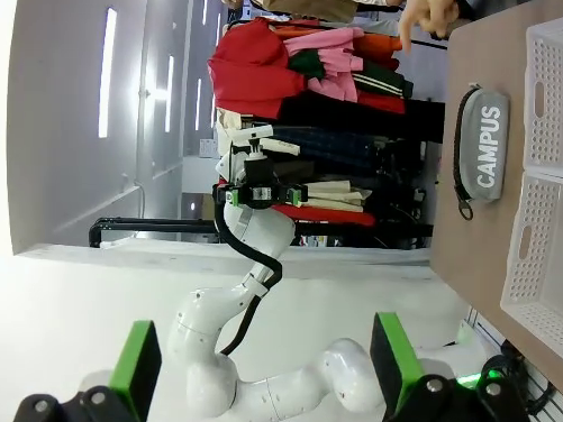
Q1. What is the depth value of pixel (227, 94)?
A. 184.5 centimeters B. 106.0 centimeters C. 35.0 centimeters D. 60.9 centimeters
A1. A.

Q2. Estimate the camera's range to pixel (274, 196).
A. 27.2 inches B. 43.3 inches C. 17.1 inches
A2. A.

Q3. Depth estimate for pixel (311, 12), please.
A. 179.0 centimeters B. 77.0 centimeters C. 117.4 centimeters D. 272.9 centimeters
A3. D.

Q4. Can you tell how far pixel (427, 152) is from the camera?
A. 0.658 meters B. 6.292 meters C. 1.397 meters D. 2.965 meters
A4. D.

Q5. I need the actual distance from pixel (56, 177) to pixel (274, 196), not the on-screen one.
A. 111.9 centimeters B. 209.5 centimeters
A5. B.

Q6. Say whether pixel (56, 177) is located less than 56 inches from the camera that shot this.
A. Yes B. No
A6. B.

